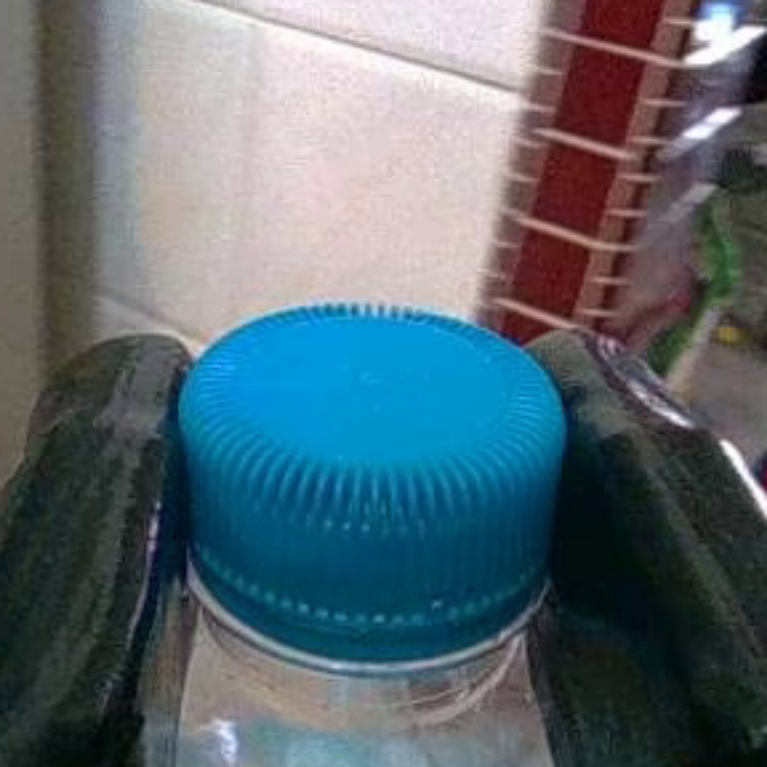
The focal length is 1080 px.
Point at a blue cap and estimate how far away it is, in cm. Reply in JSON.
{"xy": [374, 448], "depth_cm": 7.5}
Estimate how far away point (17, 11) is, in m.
0.59
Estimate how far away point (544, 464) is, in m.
0.08
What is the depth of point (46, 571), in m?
0.06
